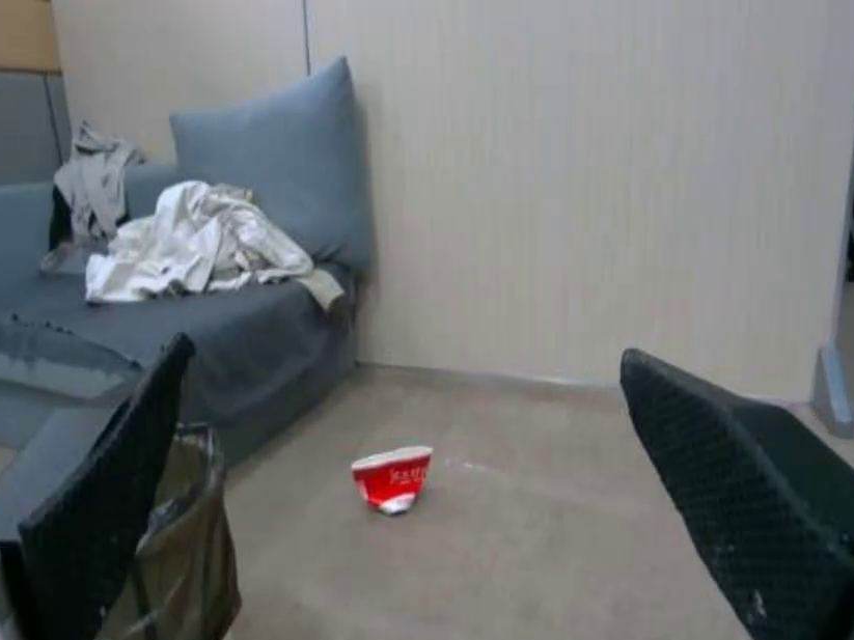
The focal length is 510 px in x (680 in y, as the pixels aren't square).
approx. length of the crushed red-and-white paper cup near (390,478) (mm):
134
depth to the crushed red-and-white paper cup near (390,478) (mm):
964
